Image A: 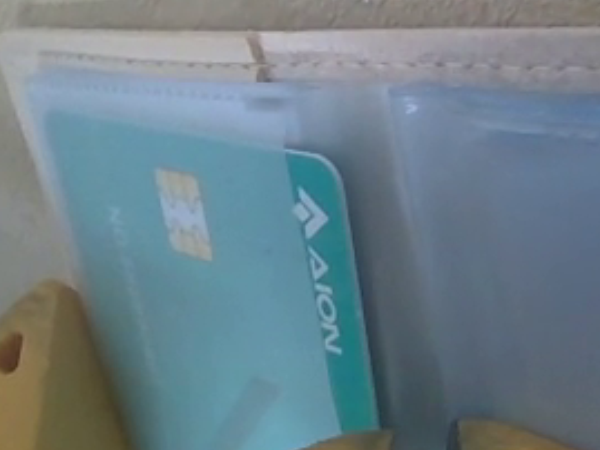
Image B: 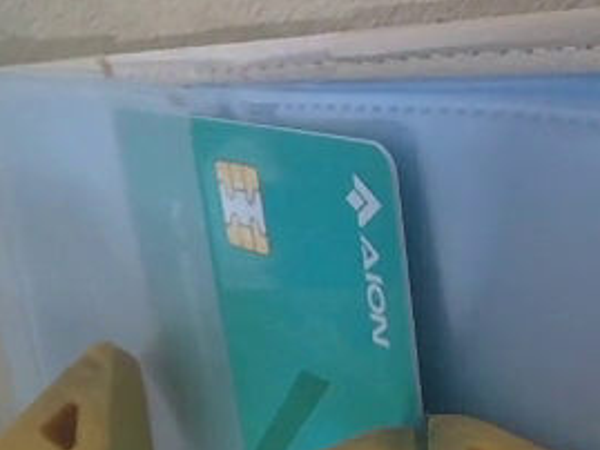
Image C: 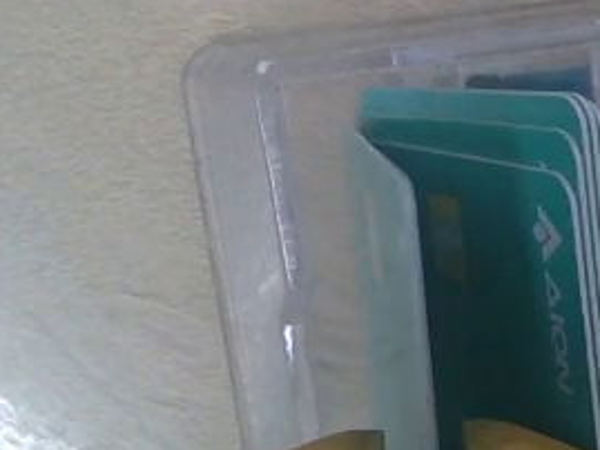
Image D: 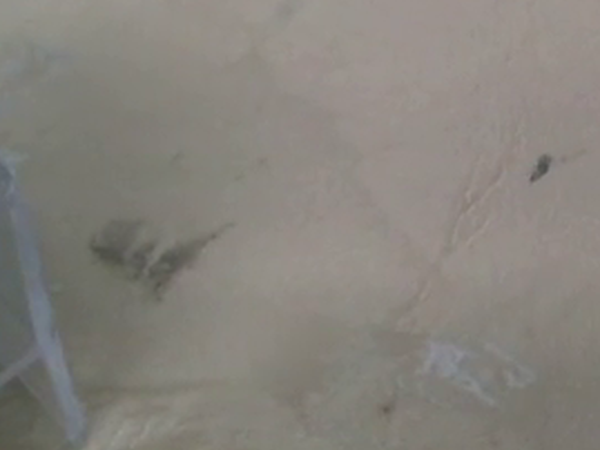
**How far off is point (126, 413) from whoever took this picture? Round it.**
approx. 0.20 meters

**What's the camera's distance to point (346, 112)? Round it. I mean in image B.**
approx. 0.10 meters

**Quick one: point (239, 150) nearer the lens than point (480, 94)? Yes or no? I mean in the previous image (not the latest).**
no

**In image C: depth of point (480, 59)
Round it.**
approx. 0.13 meters

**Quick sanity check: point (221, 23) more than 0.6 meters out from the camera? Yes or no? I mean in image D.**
no

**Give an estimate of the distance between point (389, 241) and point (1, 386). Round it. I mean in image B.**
approx. 0.13 meters

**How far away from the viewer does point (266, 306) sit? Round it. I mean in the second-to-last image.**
approx. 0.14 meters

